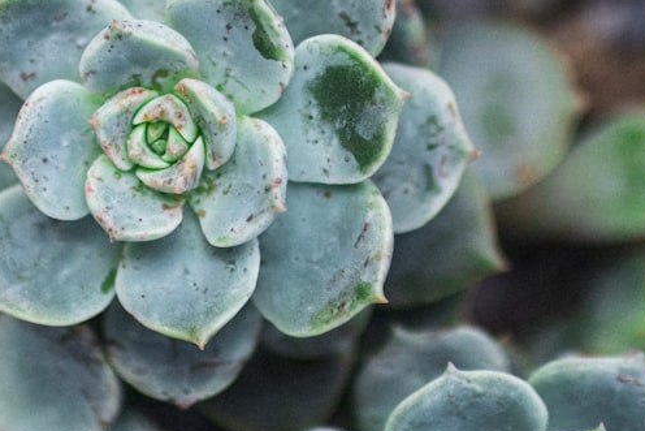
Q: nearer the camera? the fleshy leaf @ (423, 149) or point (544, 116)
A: I'd say the fleshy leaf @ (423, 149).
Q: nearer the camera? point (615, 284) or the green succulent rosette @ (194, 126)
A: I'd say the green succulent rosette @ (194, 126).
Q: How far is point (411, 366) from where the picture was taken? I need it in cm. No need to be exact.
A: 31 cm from the camera.
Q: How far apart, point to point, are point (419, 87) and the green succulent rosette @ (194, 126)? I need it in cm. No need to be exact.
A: I get 4 cm.
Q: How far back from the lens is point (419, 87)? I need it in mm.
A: Point (419, 87) sits about 293 mm away.
